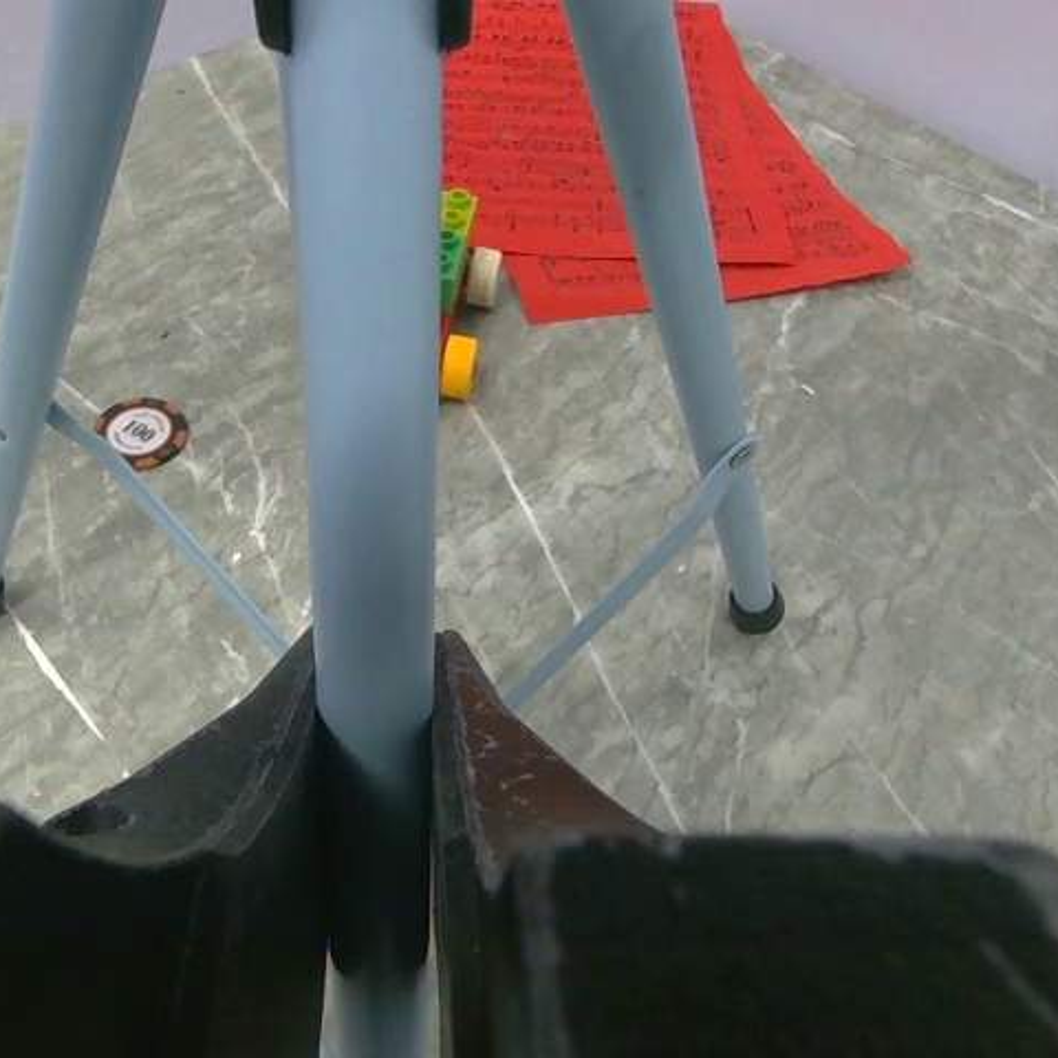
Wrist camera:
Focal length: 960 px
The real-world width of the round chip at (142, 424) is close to 3.3 centimetres.
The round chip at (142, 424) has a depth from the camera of 40.7 centimetres.
